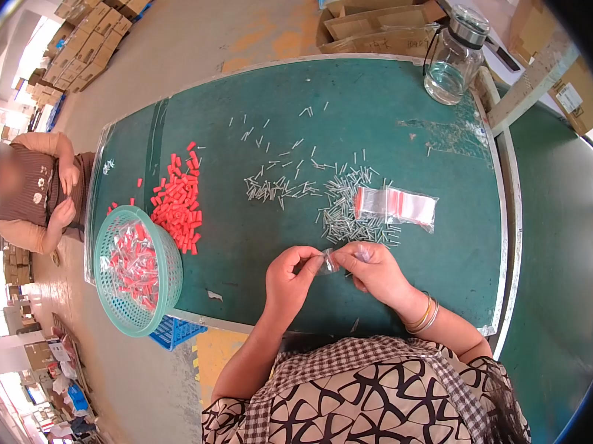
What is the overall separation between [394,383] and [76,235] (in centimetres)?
113.1

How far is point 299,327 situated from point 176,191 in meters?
0.368

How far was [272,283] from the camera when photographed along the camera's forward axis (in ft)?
0.969

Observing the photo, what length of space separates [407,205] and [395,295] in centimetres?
14.9

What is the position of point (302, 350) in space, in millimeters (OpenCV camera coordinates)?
(13, 212, 335)

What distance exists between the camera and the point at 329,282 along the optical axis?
0.365 meters

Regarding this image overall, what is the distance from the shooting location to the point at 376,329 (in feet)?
1.113

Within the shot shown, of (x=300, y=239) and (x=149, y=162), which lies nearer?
(x=300, y=239)

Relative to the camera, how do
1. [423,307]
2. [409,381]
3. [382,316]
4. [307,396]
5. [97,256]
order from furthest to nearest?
[97,256] > [382,316] > [423,307] > [307,396] > [409,381]

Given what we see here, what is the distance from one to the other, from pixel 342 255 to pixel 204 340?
53.15 inches

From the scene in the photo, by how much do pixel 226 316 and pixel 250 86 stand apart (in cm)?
49.7

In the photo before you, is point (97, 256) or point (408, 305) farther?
point (97, 256)

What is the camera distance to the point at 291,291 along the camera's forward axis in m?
0.293

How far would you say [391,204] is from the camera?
1.123 ft

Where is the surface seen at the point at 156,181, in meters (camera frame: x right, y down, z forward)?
(-0.336, -0.103, 0.471)

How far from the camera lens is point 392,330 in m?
0.332

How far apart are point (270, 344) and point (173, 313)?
25.8 cm

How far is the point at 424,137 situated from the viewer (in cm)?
35.4

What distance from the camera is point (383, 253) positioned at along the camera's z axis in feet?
0.947

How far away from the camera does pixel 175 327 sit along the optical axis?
920mm

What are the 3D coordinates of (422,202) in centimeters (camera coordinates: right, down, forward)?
(20.6, -3.4, 33.1)

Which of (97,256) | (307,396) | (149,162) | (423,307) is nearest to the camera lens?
(307,396)

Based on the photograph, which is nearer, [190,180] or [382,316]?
[382,316]
